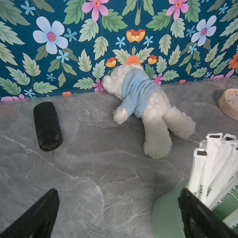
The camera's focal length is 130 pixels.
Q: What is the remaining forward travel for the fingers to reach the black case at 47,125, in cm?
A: 26.4cm
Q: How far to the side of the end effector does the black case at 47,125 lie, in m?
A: left by 0.206m
